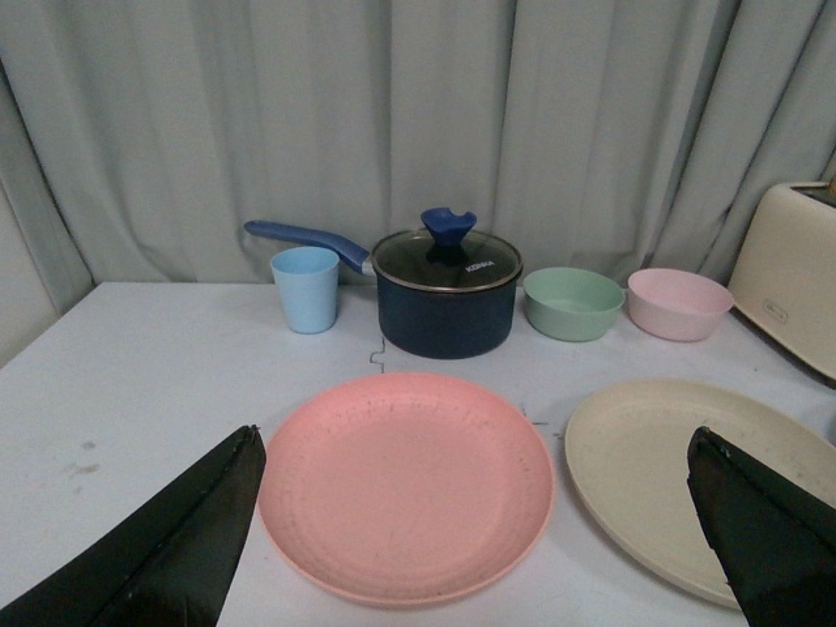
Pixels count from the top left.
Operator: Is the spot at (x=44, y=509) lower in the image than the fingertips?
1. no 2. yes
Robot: 2
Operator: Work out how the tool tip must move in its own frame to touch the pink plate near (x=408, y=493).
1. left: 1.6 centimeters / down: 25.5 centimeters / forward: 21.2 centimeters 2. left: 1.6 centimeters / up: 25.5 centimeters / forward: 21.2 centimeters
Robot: 1
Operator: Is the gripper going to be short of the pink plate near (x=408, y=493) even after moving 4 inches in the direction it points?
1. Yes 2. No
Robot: 1
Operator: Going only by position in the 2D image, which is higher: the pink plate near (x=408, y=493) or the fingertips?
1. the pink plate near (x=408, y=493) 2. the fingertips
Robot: 2
